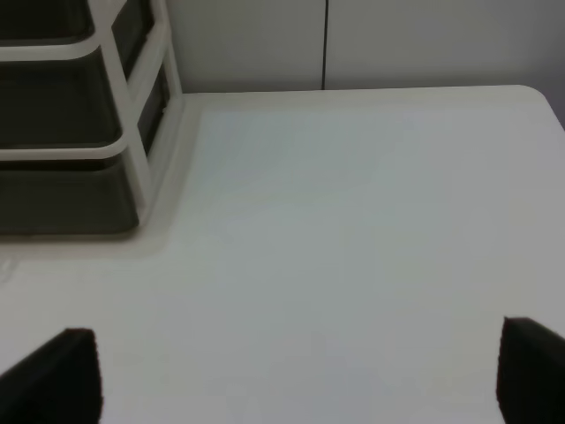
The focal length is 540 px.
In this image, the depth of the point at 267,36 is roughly 62.2cm.
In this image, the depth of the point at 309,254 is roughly 47.1cm.
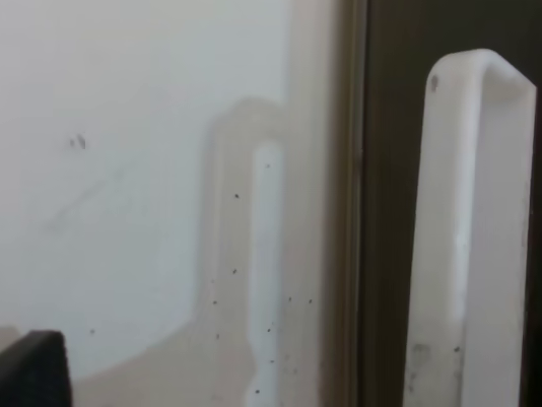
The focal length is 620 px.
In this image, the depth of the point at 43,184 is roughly 12.8cm.
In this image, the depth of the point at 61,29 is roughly 13.1cm.
